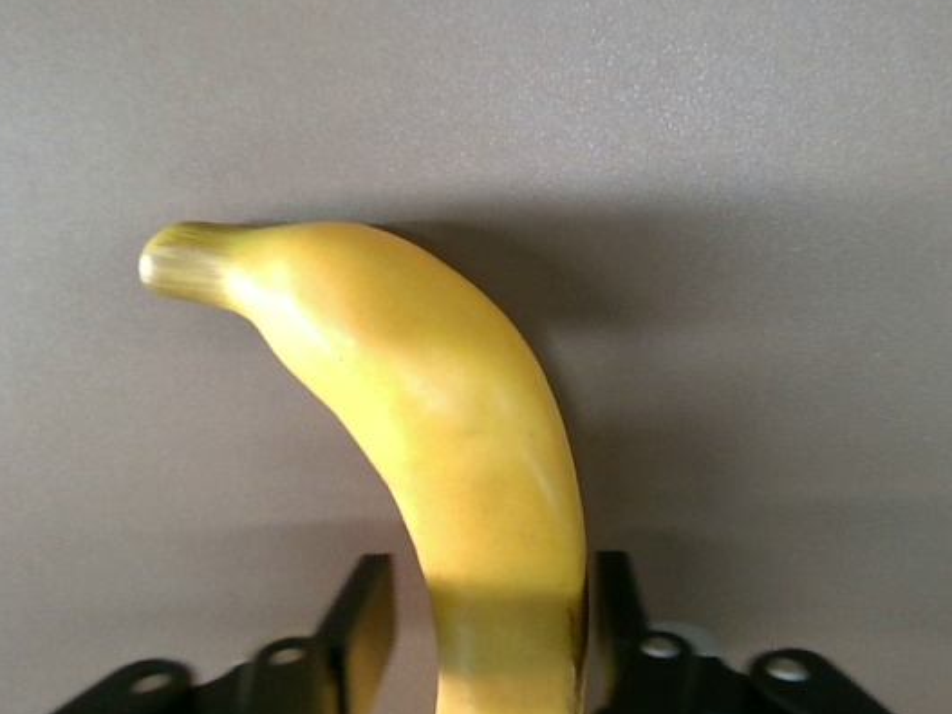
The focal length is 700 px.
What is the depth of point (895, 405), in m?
0.153
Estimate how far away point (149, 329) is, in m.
0.164
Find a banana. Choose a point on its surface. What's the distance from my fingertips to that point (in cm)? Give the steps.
Where the fingertips would meet: at (494, 590), depth ≈ 16.4 cm
Banana: at (421, 367), depth ≈ 12.6 cm
Forward = object depth - fingertip depth = 12.6 - 16.4 = -3.8 cm
Right of the fingertips ≈ -1.1 cm
Down from the fingertips ≈ -5.5 cm
Straight-line distance = √(forward² + right² + down²) = √((-3.8)² + (-1.1)² + (-5.5)²) = 6.8 cm
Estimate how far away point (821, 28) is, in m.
0.138
